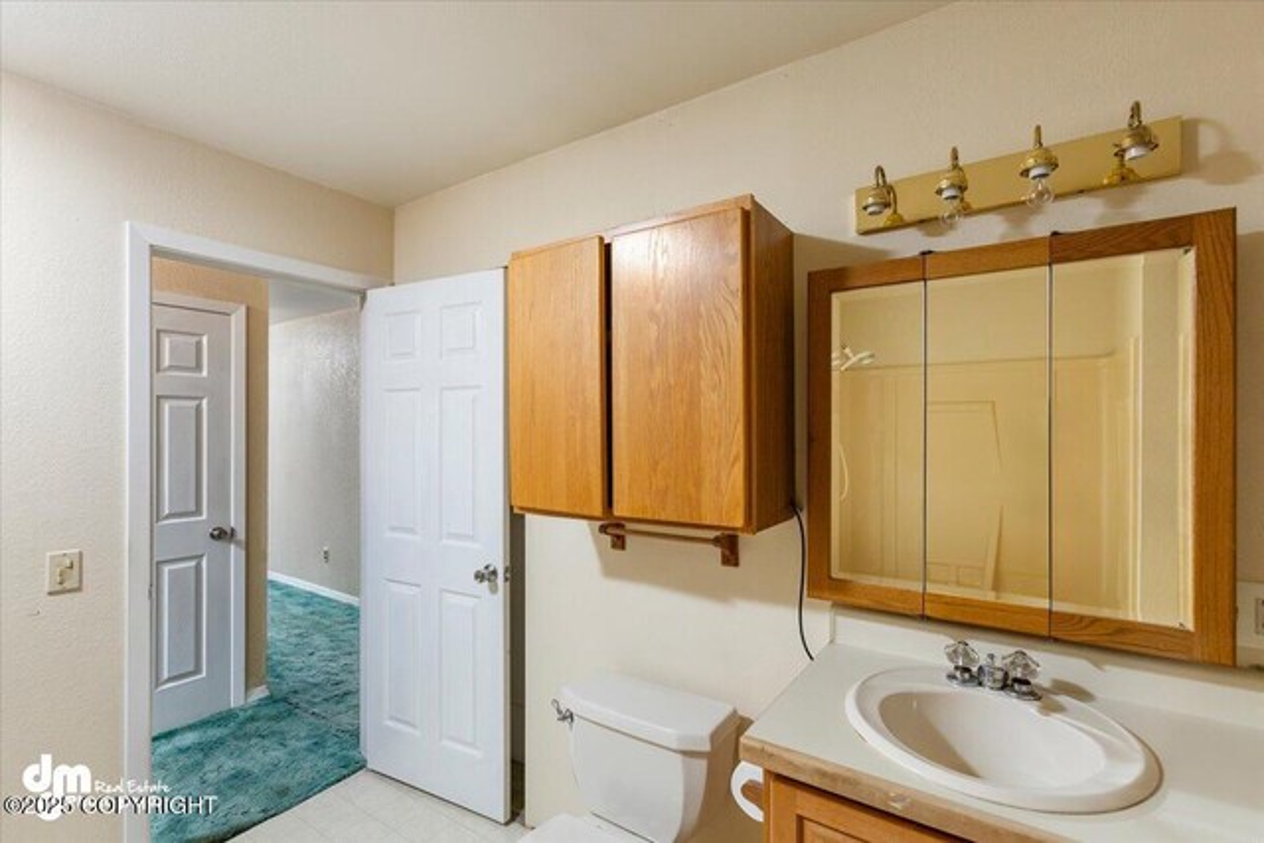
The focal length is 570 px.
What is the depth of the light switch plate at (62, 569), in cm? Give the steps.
Opposite edges: (64, 551), (64, 594)
Actual span ≈ 12.6 cm
Apparent span = 594 − 551 = 43 px
Distance = focal length × actual span / apparent span = 570 × 12.6 / 43 = 167.0 cm
